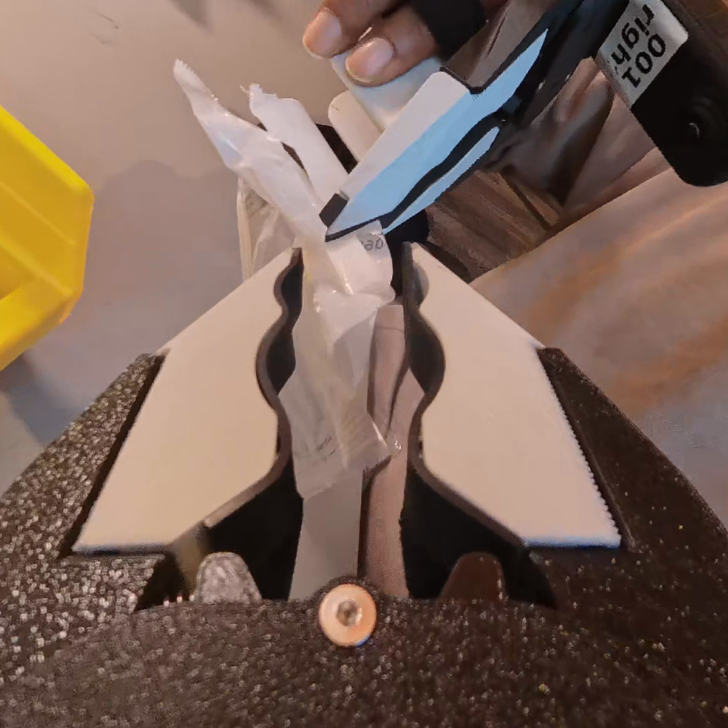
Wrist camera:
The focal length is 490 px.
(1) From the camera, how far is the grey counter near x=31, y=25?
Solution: 29 centimeters
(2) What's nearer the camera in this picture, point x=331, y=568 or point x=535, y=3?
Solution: Point x=535, y=3
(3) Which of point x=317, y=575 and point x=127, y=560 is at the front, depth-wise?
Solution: Point x=127, y=560
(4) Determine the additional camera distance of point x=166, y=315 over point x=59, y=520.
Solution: 21 centimeters
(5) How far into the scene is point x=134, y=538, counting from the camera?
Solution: 7 centimeters
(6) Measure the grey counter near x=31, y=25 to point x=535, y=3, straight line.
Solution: 33 centimeters
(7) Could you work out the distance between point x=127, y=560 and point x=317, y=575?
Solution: 24 centimeters
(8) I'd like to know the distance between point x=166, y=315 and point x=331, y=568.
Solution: 17 centimeters
